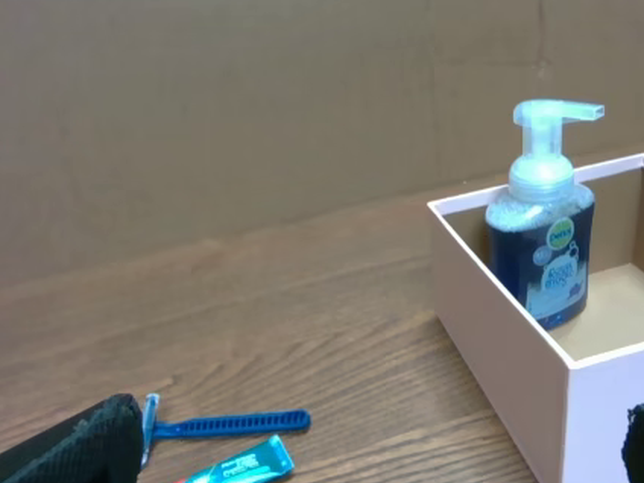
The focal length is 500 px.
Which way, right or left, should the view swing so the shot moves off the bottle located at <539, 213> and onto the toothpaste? left
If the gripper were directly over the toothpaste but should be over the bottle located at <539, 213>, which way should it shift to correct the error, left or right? right
